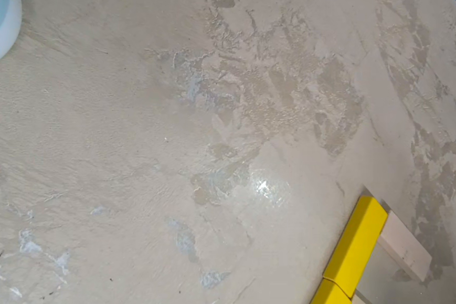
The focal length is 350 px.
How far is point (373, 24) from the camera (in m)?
0.393
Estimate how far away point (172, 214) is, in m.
0.274
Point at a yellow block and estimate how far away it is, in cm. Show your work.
Location: (345, 269)
Opposite edges: (337, 285), (377, 201)
Span in pixels = sqrt((377 - 337)^2 + (285 - 201)^2) = 93 px
Real span ≈ 9.0 cm
Distance from the camera = focal length * real span / span in pixels = 350 * 9.0 / 93 = 33.9 cm
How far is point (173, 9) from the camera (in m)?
0.283
